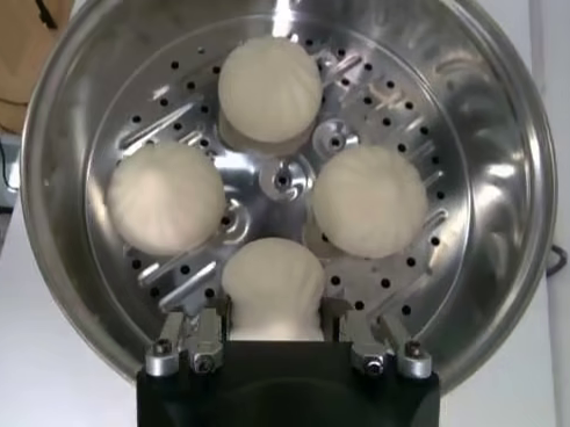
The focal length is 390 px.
Question: Is the surface at x=127, y=106 located more distant from the camera compared to the baozi at pixel x=275, y=286?
A. No B. Yes
Answer: B

Question: Give me the depth of the surface at x=531, y=270.
A. 0.358 m B. 0.213 m
Answer: B

Question: How far away does the surface at x=326, y=356 sit from the point where this was shot?
A. 0.254 m B. 0.101 m C. 0.403 m D. 0.160 m
Answer: D

Question: What's the distance to the surface at x=37, y=165 from the camera position?
A. 0.094 m B. 0.199 m
Answer: B

Question: Give an estimate of the distance between the baozi at pixel x=275, y=286 and the surface at x=127, y=106.
A. 0.249 m B. 0.357 m C. 0.173 m
Answer: C

